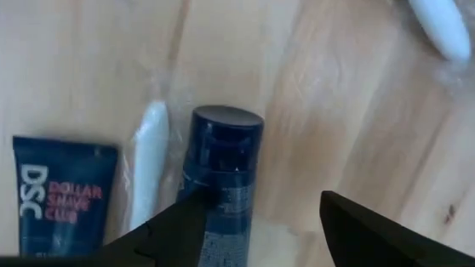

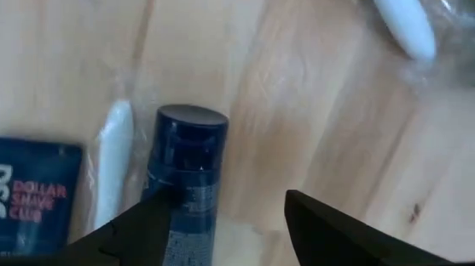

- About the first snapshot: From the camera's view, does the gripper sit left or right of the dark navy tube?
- Right.
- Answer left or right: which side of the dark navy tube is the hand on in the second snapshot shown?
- Right.
